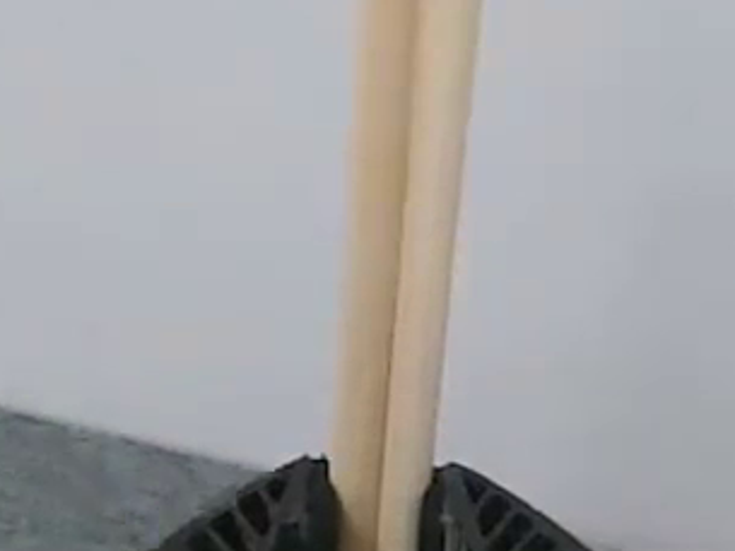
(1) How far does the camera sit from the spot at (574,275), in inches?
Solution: approx. 15.5 inches
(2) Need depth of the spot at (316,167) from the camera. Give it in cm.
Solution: approx. 39.7 centimeters
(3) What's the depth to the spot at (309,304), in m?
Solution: approx. 0.431 meters
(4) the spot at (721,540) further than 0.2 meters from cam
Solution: yes
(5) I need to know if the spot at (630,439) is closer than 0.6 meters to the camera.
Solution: yes
